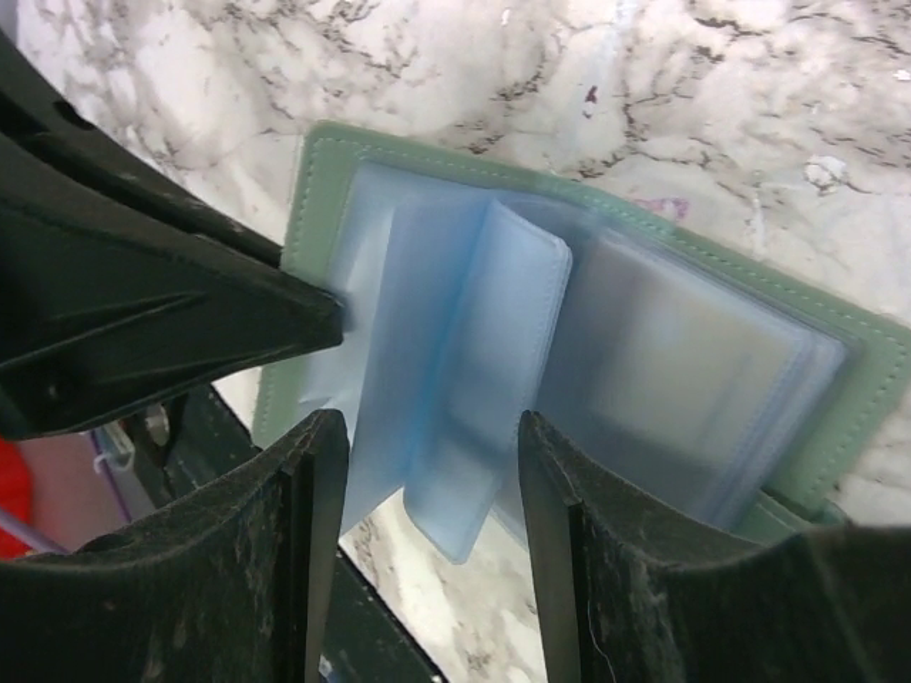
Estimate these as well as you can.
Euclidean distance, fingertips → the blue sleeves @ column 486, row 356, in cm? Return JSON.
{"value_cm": 2.1}
